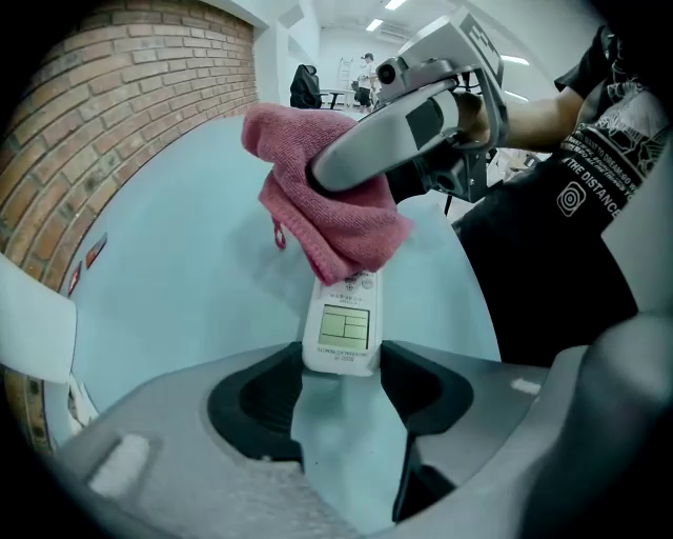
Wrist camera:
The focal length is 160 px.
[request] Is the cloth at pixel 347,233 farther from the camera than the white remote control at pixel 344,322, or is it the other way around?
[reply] The cloth.
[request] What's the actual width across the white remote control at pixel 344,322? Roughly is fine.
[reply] 4 centimetres.
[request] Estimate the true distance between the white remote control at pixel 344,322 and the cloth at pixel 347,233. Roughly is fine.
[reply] 6 centimetres.
